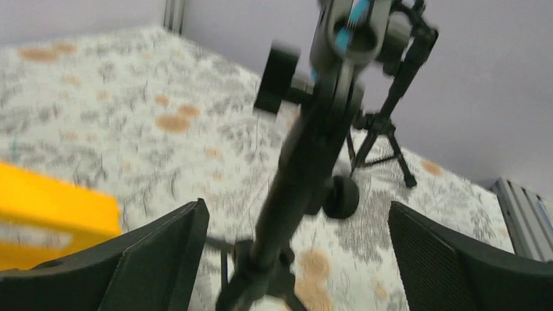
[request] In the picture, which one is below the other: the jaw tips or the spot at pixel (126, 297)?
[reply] The spot at pixel (126, 297) appears below the jaw tips in the picture.
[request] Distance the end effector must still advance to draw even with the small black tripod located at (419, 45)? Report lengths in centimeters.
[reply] Something like 22.1 centimeters.
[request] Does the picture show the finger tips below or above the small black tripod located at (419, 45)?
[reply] In the picture, the finger tips are below the small black tripod located at (419, 45).
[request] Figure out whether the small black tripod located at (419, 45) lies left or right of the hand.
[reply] Looks like right.
